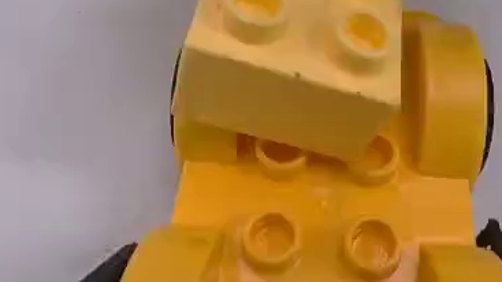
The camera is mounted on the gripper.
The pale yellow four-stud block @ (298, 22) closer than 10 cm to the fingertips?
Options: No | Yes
Yes
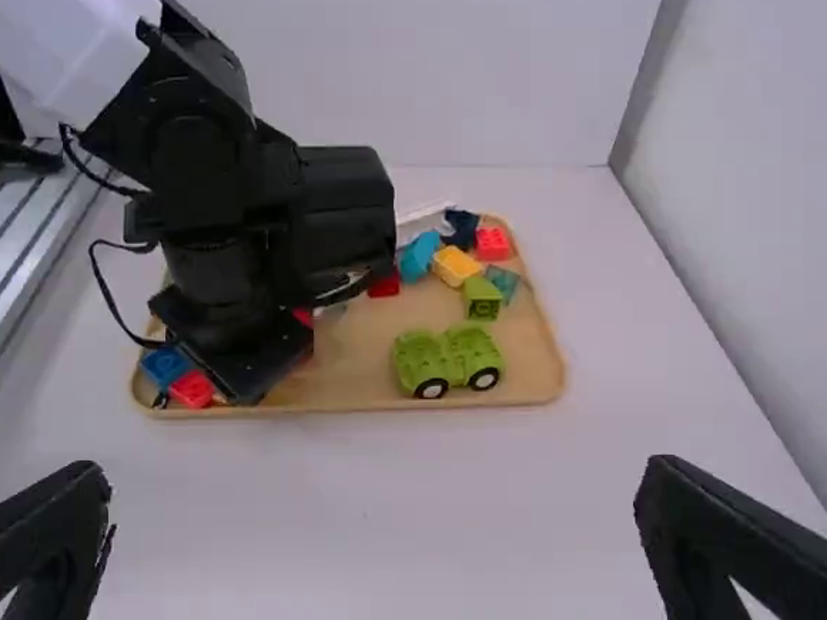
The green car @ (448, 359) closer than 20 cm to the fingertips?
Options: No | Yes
No
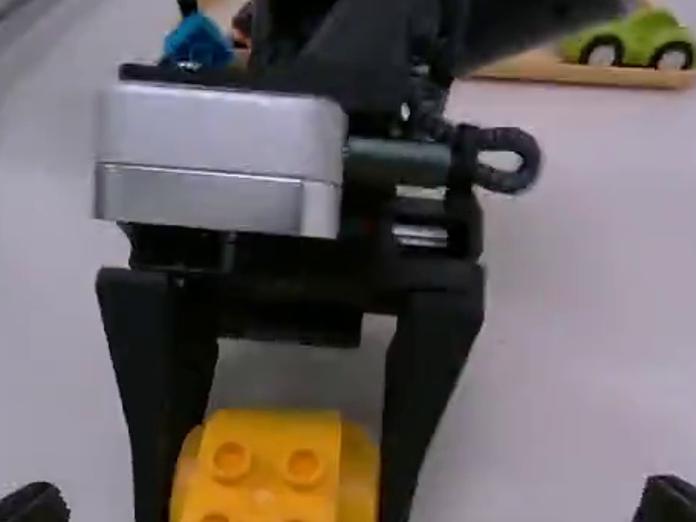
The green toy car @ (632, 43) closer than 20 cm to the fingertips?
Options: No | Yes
No
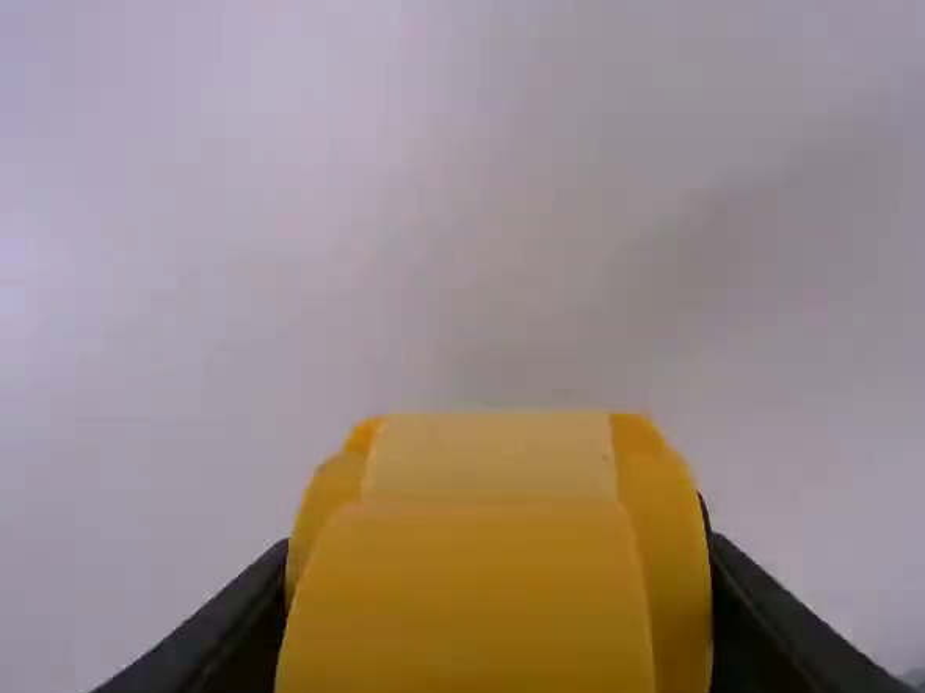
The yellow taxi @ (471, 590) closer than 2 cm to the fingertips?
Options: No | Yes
No
